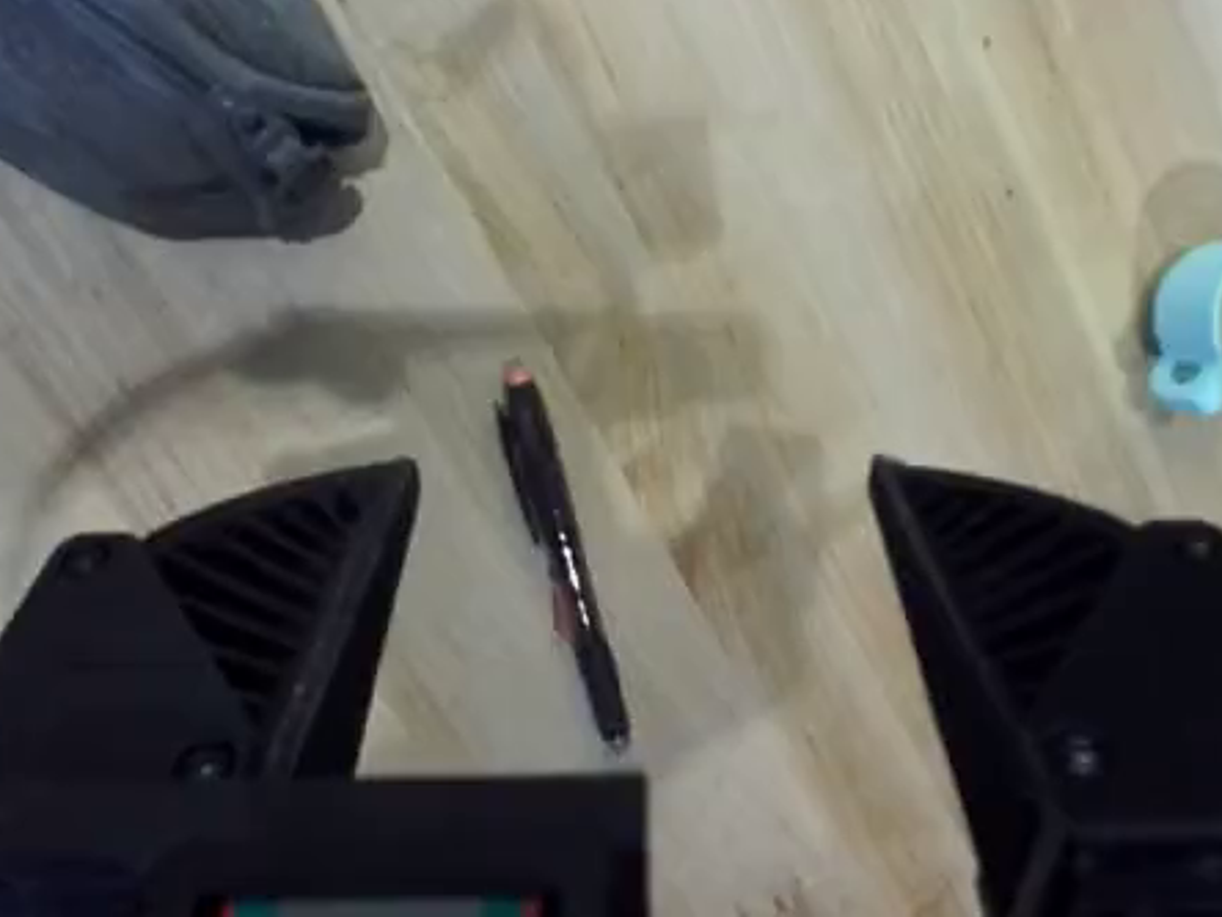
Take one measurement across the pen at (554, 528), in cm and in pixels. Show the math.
Actual span ~ 13.7 cm
Edges: (507, 371), (621, 751)
Span in the image = sqrt((621 - 507)**2 + (751 - 371)**2) = 397 px
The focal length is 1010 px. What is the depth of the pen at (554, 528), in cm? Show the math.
Depth = focal length * actual span / span in the image = 1010 * 13.7 / 397 = 34.9 cm
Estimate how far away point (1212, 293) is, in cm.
35.7
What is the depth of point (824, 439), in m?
0.362
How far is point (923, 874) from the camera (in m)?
0.398
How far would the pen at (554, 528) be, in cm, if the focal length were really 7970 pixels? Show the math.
Depth = focal length * actual span / span in the image = 7970 * 13.7 / 397 = 275.0 cm
